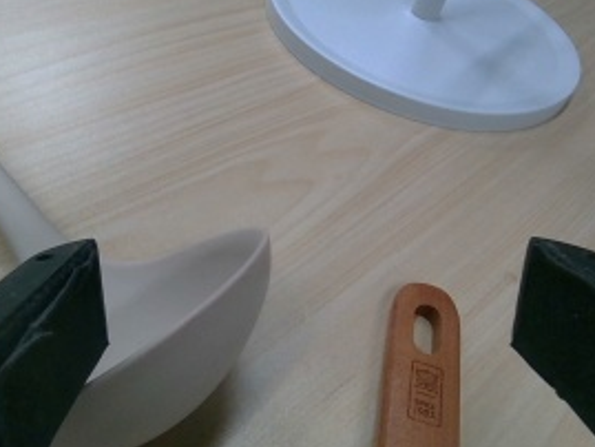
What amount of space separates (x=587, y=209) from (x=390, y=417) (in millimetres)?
166

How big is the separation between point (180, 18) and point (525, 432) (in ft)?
0.88

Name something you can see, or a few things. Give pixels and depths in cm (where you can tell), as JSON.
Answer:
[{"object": "beige ladle", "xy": [160, 319]}, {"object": "table", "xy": [237, 153], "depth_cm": 22.0}]

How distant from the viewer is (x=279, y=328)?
16.9 cm

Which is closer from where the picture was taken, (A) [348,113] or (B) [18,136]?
(B) [18,136]

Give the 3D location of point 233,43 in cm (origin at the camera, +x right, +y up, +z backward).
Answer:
(-3.7, 10.4, -27.6)

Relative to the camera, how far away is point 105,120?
0.705 ft

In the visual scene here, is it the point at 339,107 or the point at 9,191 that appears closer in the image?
the point at 9,191

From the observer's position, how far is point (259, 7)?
0.31 metres

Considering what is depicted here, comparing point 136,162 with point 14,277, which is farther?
point 136,162

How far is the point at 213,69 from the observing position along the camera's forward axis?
0.26 m

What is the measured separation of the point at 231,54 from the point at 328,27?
0.203ft

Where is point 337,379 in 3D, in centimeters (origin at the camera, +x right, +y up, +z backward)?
(1.3, -5.3, -16.2)

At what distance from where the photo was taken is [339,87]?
26.7 cm

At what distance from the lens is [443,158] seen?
0.25 meters

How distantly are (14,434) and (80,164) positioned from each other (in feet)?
0.52

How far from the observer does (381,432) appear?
148 mm

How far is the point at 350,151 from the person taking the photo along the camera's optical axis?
23.7cm
